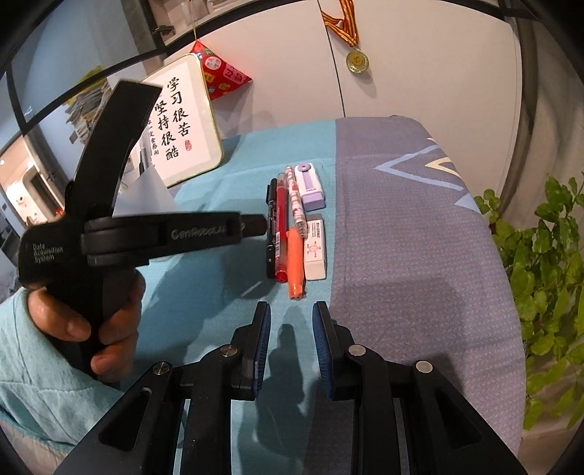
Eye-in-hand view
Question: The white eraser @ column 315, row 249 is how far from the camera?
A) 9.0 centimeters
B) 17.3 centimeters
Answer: B) 17.3 centimeters

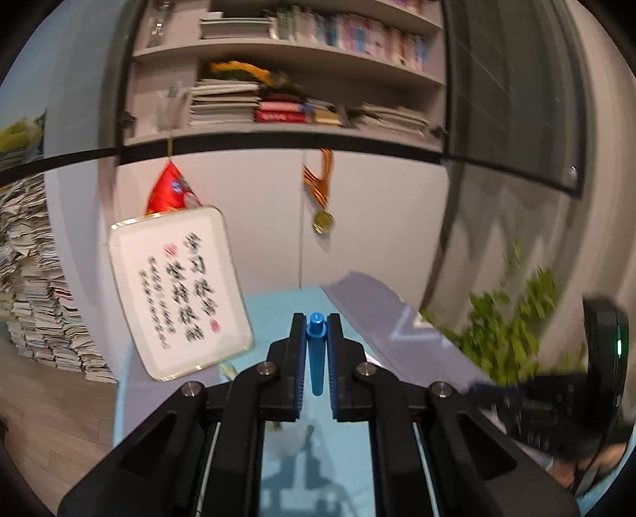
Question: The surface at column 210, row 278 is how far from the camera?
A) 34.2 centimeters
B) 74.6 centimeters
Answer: A) 34.2 centimeters

